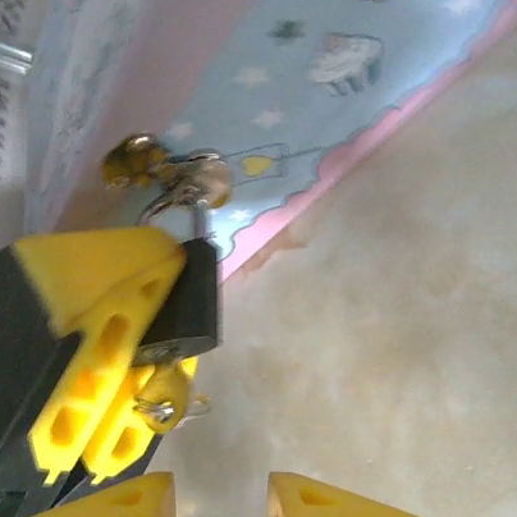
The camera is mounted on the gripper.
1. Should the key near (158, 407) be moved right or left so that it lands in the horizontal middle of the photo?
Right.
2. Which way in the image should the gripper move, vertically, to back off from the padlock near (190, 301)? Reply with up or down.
Down.
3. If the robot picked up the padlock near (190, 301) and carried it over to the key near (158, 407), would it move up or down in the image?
Down.
